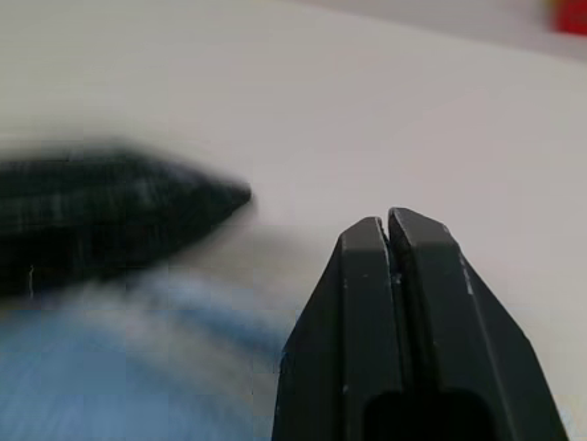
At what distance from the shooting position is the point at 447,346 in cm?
6.1

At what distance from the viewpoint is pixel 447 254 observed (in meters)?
0.074

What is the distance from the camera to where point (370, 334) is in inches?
2.52

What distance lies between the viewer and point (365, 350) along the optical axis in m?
0.063

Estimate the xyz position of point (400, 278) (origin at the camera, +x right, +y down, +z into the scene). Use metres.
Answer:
(0.016, 0.008, 0.076)

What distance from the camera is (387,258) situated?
7.6cm

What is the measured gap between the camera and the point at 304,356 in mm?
66

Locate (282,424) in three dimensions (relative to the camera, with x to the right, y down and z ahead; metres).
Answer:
(-0.001, 0.023, 0.060)

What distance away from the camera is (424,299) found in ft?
0.217

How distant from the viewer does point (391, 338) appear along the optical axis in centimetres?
6.3

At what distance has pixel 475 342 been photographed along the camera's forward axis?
62 millimetres
